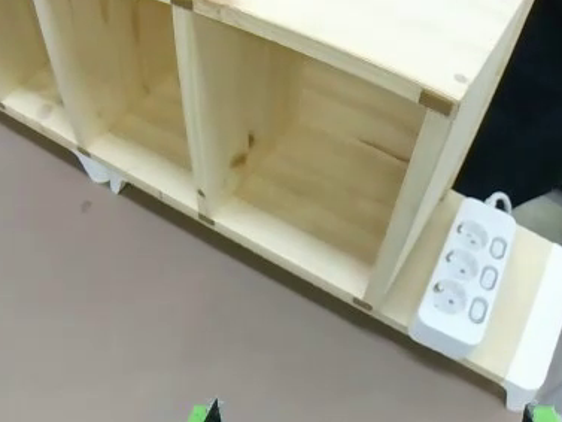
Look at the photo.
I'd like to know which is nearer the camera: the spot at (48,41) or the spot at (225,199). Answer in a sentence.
The spot at (48,41) sits closer.

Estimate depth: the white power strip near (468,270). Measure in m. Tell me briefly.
0.524 m, roughly.

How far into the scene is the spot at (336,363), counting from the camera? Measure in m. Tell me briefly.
About 0.554 m.

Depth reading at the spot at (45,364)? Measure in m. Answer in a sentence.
That's 0.540 m.

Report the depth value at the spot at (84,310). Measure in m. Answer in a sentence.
The spot at (84,310) sits about 0.581 m away.

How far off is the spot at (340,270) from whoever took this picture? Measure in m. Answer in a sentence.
Its depth is about 0.546 m.

